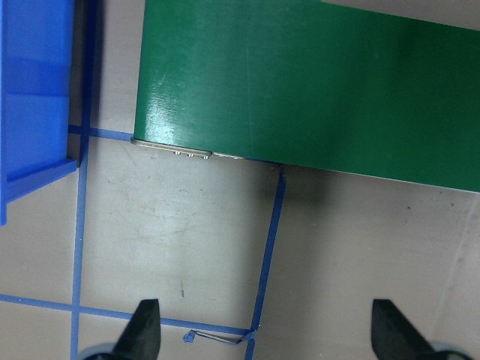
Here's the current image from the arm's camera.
Question: If we only count the gripper's forward direction, how far is the blue plastic bin near <37, 26> from the fingertips?
Answer: 171 millimeters

Question: Does the blue plastic bin near <37, 26> appear on the left or right relative to the tool tip?
Answer: Left

